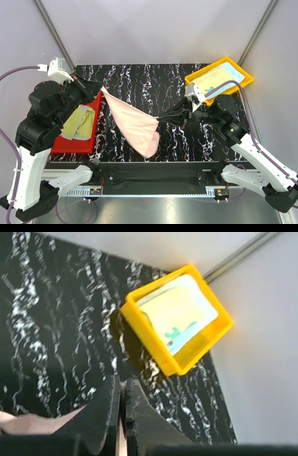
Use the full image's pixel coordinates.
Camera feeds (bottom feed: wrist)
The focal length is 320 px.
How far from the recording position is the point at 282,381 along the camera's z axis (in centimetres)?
93.1

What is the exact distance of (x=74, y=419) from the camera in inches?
3.60

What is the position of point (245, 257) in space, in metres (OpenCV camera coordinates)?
(0.310, -0.279, 1.046)

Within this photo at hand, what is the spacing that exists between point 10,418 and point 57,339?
204 millimetres

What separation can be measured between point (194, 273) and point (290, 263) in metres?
0.285

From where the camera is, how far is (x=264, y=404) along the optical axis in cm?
96.2

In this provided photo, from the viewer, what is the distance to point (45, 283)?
0.721 m

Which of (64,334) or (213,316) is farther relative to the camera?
(213,316)

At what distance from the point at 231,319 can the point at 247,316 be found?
0.051 metres

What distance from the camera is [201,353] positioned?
0.885 m

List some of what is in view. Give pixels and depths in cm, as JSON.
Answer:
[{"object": "yellow tray", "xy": [147, 342], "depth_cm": 82.7}]

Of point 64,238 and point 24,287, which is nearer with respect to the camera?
point 24,287

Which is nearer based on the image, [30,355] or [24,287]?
[30,355]

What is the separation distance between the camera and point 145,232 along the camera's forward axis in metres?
0.873

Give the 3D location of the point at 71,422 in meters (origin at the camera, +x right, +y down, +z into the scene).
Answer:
(-0.022, 0.023, 0.090)

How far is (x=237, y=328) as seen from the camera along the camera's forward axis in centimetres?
105.6

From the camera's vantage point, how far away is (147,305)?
2.793ft

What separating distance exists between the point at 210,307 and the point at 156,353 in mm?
337
